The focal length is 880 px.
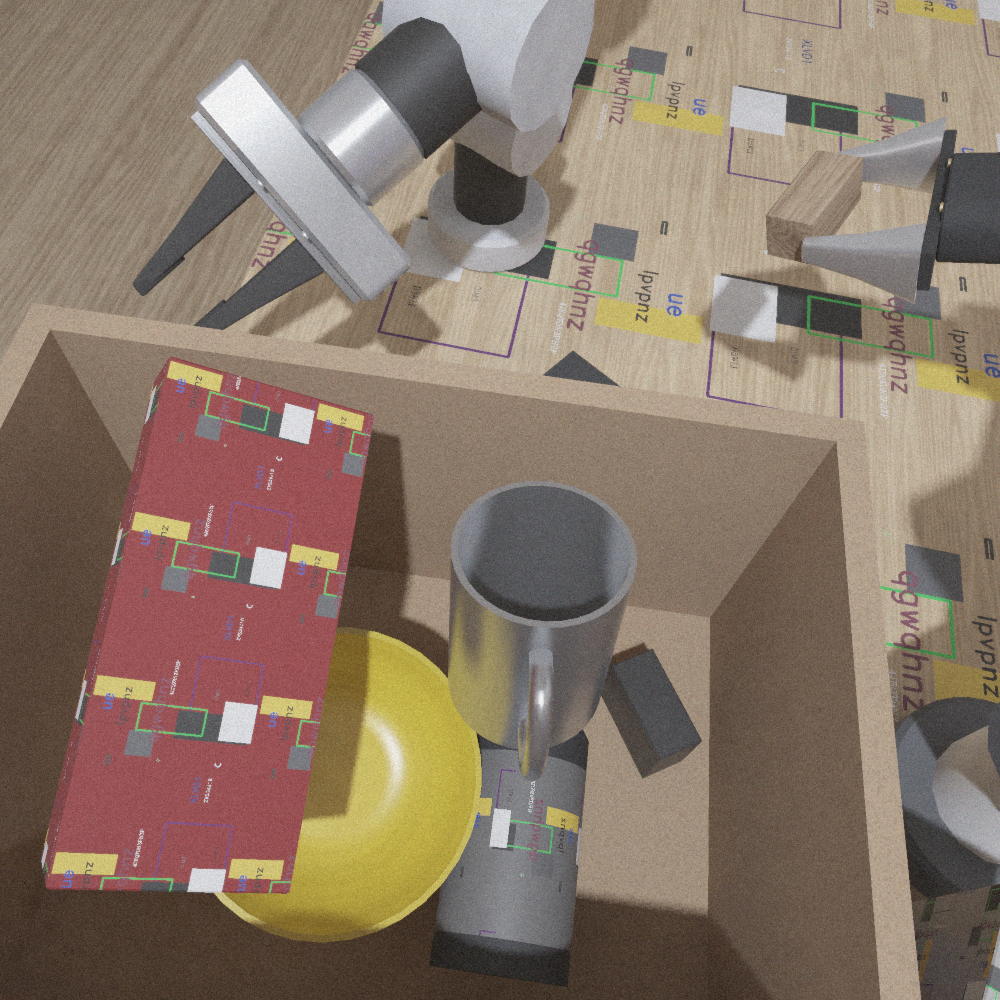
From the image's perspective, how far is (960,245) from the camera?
0.427m

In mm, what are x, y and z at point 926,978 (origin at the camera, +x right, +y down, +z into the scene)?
(187, 210, 386)

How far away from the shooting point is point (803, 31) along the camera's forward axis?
95.1 centimetres

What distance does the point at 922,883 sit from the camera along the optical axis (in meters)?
0.510

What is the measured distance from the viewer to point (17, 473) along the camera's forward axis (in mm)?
403

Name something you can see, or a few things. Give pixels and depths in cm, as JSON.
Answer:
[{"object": "bottle", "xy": [517, 870], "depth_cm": 41.8}, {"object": "block", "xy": [814, 203], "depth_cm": 45.3}]

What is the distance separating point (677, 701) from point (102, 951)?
13.63 inches

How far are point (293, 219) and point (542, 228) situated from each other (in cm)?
30.6

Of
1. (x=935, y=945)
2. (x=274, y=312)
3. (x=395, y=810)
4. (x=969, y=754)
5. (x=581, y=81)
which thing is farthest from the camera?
(x=581, y=81)

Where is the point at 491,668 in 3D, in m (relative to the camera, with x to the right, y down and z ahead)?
(-0.004, 0.073, 0.381)

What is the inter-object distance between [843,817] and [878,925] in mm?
45

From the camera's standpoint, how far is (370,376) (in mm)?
413

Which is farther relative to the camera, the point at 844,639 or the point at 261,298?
the point at 261,298

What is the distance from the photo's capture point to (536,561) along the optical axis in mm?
440

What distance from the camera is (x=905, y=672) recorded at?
591 mm

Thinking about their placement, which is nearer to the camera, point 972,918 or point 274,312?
point 972,918

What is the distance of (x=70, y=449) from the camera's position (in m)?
0.448

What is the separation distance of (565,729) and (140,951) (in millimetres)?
271
